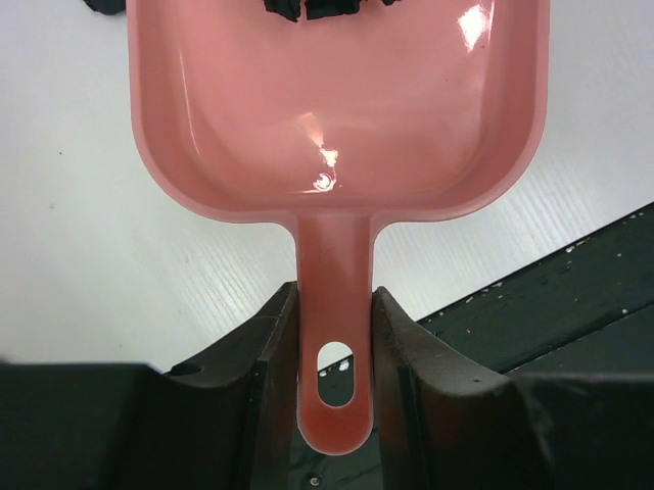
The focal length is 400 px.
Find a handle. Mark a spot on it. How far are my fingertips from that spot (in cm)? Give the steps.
Where the fingertips would meet: at (334, 297), depth: about 14.9 cm
Handle: at (334, 244), depth: about 13.4 cm
Forward = object depth - fingertip depth = 13.4 - 14.9 = -1.5 cm
Right of the fingertips: about 0.0 cm
Down from the fingertips: about -2.0 cm
Total distance = sqrt(forward^2 + right^2 + down^2) = sqrt((-1.5)^2 + 0.0^2 + (-2.0)^2) = 2.5 cm
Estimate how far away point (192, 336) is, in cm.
32.1
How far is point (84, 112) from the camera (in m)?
0.30
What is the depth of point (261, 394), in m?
0.07
